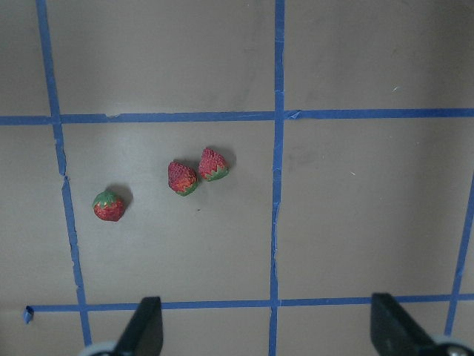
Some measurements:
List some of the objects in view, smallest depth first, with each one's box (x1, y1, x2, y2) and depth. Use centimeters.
red strawberry: [198, 148, 229, 181], 36.3 cm
red strawberry: [168, 162, 198, 197], 36.7 cm
red strawberry: [93, 191, 125, 222], 37.2 cm

